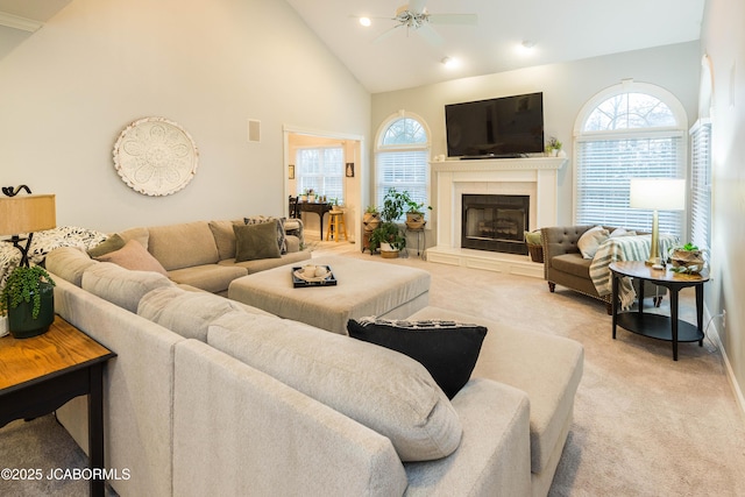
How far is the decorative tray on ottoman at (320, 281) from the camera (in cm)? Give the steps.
Edge pixels: (291, 277), (334, 275)
True size ≈ 34.6 cm
Size in pixels = √((334 − 291)² + (277 − 275)²) = 43 px
Focal length ≈ 420 px
Depth = focal length × true size / size in pixels = 420 × 34.6 / 43 = 338.0 cm
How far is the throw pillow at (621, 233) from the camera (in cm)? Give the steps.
Edge pixels: (609, 234), (636, 231)
True size ≈ 29.7 cm
Size in pixels = √((636 − 609)² + (234 − 231)²) = 27 px
Depth = focal length × true size / size in pixels = 420 × 29.7 / 27 = 462.0 cm
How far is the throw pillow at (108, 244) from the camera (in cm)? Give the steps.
Edge pixels: (91, 258), (122, 238)
True size ≈ 30.5 cm
Size in pixels = √((122 − 91)² + (258 − 238)²) = 37 px
Depth = focal length × true size / size in pixels = 420 × 30.5 / 37 = 346.2 cm
